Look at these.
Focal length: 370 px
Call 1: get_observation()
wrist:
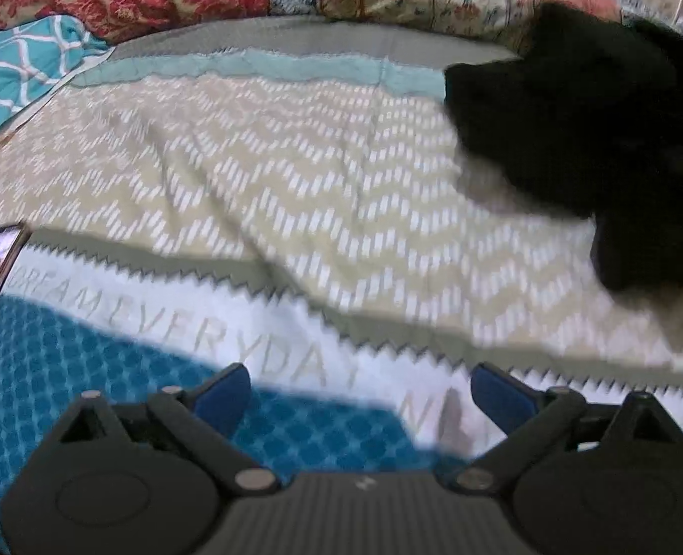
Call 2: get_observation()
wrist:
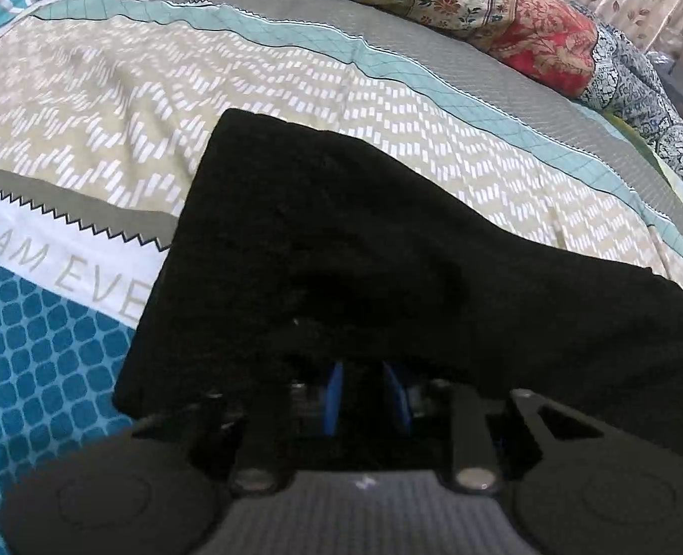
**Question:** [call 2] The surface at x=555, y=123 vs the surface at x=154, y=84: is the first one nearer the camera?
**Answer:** no

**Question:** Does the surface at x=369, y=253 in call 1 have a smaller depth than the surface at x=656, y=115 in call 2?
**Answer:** yes

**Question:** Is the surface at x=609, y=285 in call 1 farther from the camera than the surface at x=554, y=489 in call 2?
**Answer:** yes

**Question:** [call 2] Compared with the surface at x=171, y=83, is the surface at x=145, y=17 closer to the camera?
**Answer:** no

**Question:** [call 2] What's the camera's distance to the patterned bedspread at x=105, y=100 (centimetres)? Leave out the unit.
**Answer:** 19.0

